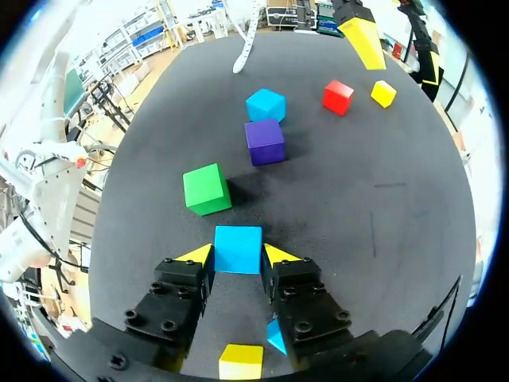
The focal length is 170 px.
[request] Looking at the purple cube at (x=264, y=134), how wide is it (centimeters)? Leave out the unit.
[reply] 3.0
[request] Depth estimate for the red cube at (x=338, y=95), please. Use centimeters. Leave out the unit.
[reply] 15.1
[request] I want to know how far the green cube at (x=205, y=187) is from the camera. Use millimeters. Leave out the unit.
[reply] 123
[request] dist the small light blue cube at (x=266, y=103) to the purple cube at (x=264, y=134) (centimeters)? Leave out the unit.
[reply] 4.2
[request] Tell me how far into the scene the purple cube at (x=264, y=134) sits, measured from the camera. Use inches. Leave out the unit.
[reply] 5.3
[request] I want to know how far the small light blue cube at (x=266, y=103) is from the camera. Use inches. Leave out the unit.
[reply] 6.0
